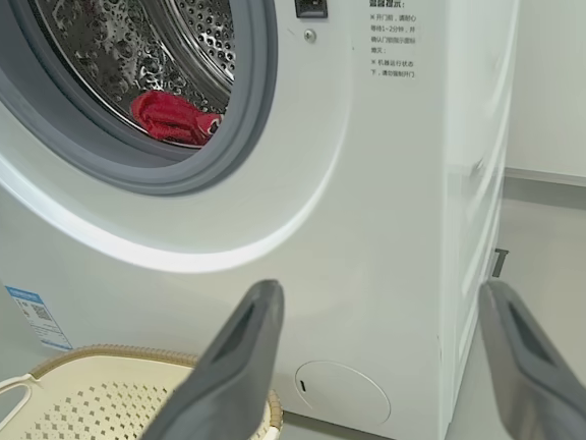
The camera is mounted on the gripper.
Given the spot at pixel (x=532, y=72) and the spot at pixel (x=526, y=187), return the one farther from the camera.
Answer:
the spot at pixel (x=526, y=187)
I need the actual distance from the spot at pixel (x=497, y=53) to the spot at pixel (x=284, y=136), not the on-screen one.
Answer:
0.235m
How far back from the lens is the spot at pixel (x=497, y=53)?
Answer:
0.462m
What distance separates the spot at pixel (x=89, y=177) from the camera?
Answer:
0.520m
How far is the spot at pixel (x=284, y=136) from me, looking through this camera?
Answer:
0.388m
